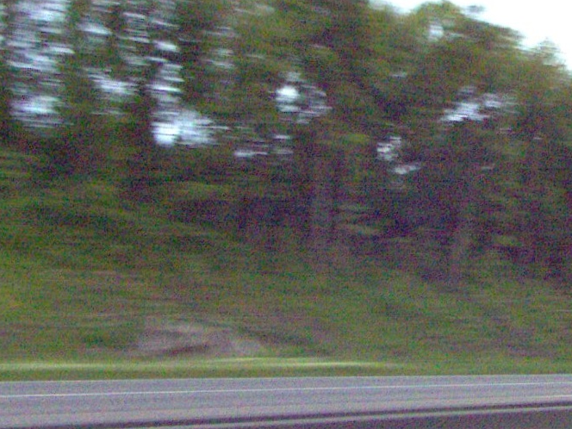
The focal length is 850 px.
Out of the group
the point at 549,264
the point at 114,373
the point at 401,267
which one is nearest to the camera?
the point at 114,373

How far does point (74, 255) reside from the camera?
175 ft

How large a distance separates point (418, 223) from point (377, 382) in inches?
1787

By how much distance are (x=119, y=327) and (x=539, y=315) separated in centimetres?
3345

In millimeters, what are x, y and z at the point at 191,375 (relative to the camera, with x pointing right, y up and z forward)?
(-2647, -4364, 24149)

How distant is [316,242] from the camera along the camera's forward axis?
70.4m

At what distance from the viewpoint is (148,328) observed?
46418mm

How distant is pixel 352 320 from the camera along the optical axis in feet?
180

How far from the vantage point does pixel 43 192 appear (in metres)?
61.0

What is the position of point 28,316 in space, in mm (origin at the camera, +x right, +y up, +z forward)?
(-12877, -5052, 44487)

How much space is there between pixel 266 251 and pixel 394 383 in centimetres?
4378

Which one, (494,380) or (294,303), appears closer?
(494,380)

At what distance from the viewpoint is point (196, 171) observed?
209 feet

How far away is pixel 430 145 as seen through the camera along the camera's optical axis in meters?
66.5

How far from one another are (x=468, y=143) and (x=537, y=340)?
17.5 m

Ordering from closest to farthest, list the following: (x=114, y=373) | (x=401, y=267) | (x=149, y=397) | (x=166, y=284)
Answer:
(x=149, y=397) < (x=114, y=373) < (x=166, y=284) < (x=401, y=267)

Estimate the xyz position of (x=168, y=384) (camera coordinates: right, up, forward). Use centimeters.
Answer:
(-280, -396, 2064)

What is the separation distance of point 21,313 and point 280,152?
26183mm

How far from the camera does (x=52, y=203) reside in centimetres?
5463

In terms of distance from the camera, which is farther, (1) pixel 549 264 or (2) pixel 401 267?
(1) pixel 549 264

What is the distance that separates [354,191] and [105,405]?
158 feet

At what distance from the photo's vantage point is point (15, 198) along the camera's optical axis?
55368 mm
